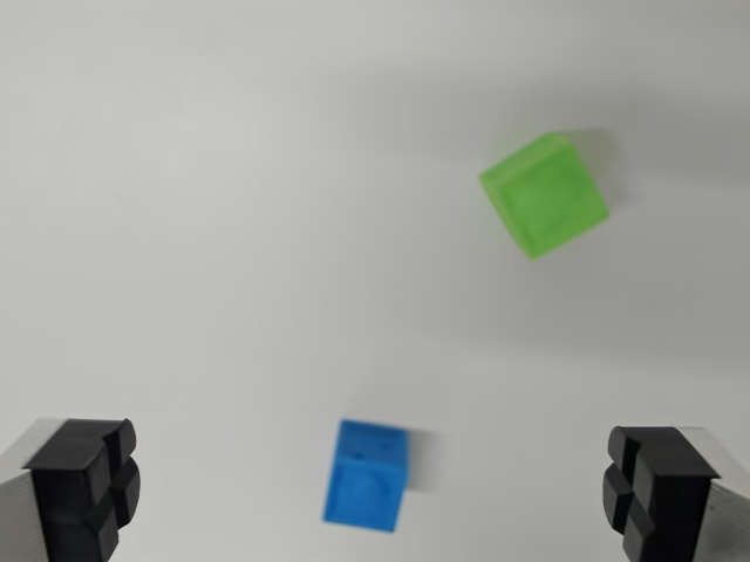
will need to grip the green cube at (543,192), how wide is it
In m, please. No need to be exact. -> 0.06
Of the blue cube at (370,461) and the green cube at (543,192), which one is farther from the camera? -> blue cube
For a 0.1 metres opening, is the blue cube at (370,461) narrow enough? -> yes
